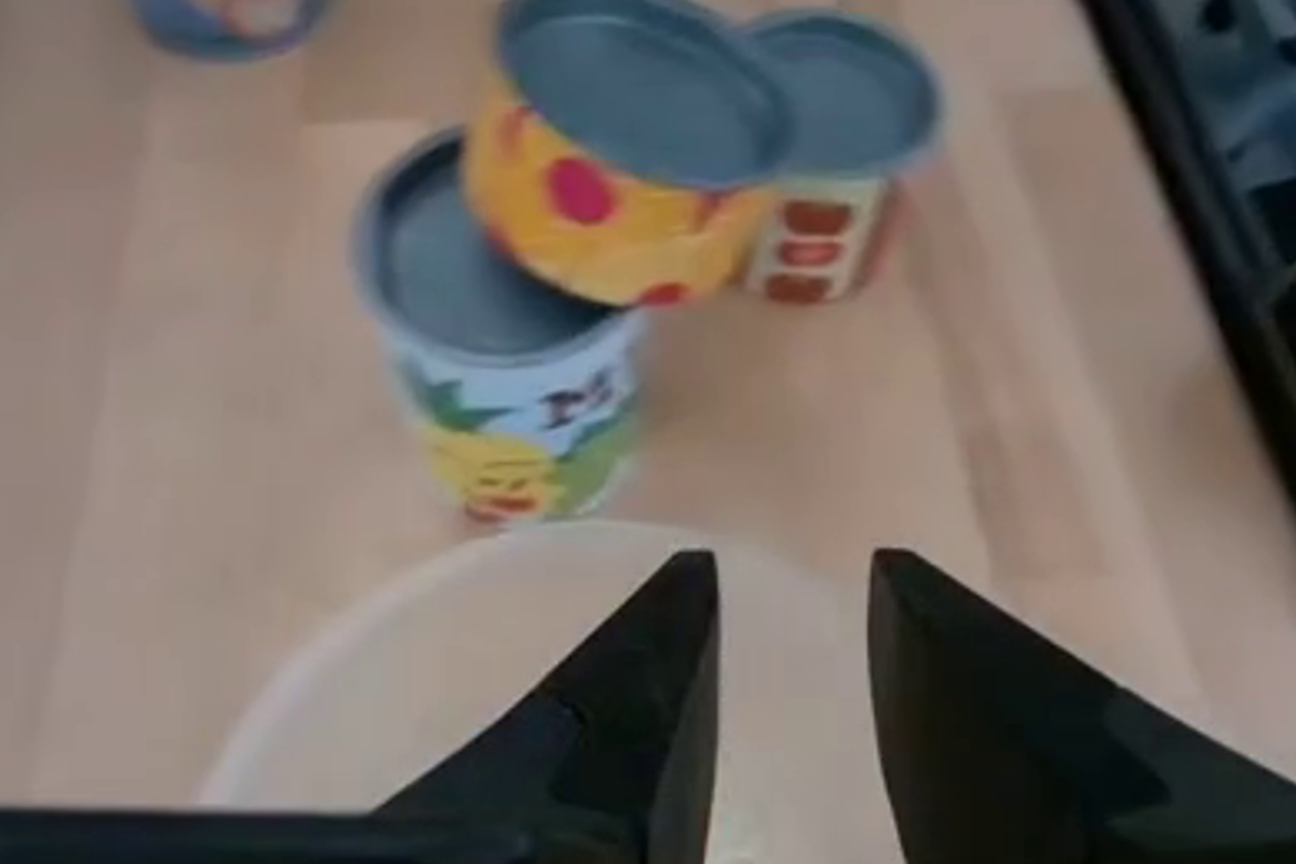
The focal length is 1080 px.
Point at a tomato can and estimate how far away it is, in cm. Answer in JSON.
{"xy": [636, 121], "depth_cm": 21.0}
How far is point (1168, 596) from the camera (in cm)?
28.9
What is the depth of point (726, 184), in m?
0.197
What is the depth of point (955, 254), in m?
0.341
